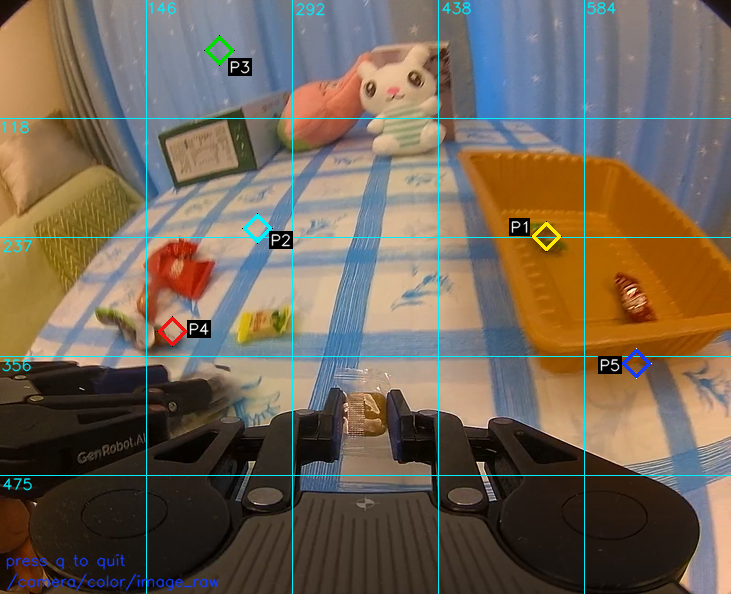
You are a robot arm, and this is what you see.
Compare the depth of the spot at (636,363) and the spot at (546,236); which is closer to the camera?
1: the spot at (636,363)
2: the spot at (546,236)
1
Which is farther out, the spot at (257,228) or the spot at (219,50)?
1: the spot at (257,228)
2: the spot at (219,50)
2
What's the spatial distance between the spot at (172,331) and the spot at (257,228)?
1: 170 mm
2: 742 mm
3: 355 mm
1
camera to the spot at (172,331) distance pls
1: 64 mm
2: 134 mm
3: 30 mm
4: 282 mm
4
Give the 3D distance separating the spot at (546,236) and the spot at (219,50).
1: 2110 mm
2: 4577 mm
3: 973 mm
3
